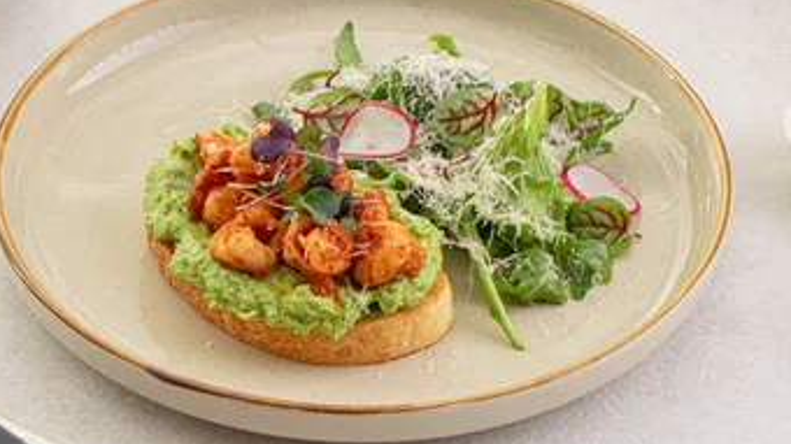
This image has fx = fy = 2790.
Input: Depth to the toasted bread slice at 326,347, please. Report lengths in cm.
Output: 93.1 cm
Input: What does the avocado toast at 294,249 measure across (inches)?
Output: 2.7 in
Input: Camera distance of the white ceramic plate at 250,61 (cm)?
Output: 107.9 cm
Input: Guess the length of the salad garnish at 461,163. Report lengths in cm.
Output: 13.9 cm
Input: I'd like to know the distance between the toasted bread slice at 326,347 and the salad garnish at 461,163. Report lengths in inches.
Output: 3.9 in
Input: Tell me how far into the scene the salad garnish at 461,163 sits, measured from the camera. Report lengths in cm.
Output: 99.3 cm
